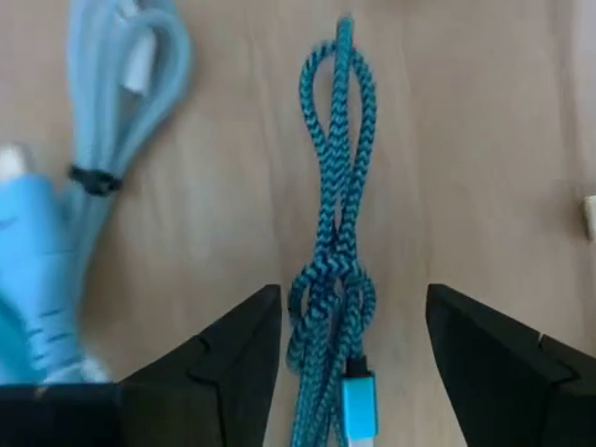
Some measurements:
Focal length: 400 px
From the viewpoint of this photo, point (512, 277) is 5 inches away.
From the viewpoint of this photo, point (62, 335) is 4 inches away.
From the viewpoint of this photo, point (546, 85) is 5 inches away.
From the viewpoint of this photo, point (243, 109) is 5 inches away.
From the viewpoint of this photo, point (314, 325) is 4 inches away.
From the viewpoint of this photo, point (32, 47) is 5 inches away.
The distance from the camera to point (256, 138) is 5 inches.
